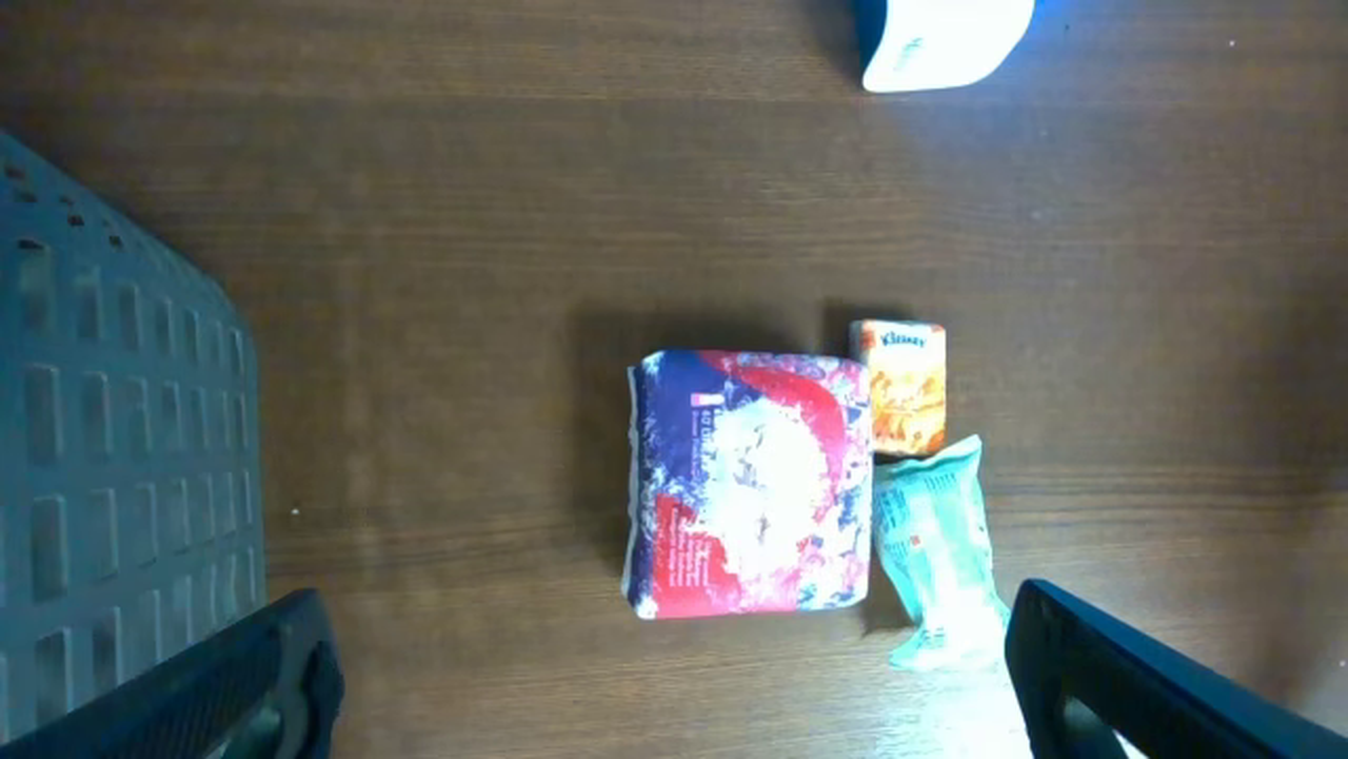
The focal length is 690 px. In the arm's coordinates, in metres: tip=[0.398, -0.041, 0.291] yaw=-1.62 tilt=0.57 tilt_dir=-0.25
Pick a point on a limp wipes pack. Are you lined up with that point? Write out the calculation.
Limp wipes pack: at (934, 545)
Where the gripper would land: (607, 494)
Error right in the image ≈ 0.176 m
Error up in the image ≈ -0.025 m
Image right, in the arm's axes = (cos(yaw), sin(yaw)) = (cos(-1.62), sin(-1.62)) = (-0.049, -0.999)
Image up, in the arm's axes = (-sin(yaw), cos(yaw)) = (0.999, -0.049)
Move = error right × image right + error up × image up = 0.176 × (-0.049, -0.999) + (-0.025) × (0.999, -0.049) = (-0.034, -0.175) m
Goal = tip + move = (0.398, -0.041) + (-0.034, -0.175) = (0.364, -0.216) m
Distance to move = √((-0.034)² + (-0.175)²) = 0.178 m
Lined up (within 0.02 m)? 0.178 ≥ 0.02, so no
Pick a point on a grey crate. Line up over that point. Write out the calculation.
Grey crate: at (133, 561)
Where the gripper would land: (607, 494)
Error right in the image ≈ -0.164 m
Error up in the image ≈ -0.015 m
Image right, in the arm's axes = (cos(yaw), sin(yaw)) = (cos(-1.62), sin(-1.62)) = (-0.049, -0.999)
Image up, in the arm's axes = (-sin(yaw), cos(yaw)) = (0.999, -0.049)
Move = error right × image right + error up × image up = -0.164 × (-0.049, -0.999) + (-0.015) × (0.999, -0.049) = (-0.007, 0.165) m
Goal = tip + move = (0.398, -0.041) + (-0.007, 0.165) = (0.391, 0.124) m
Distance to move = √((-0.007)² + 0.165²) = 0.165 m
Lined up already (within 0.02 m)? 0.165 ≥ 0.02, so no
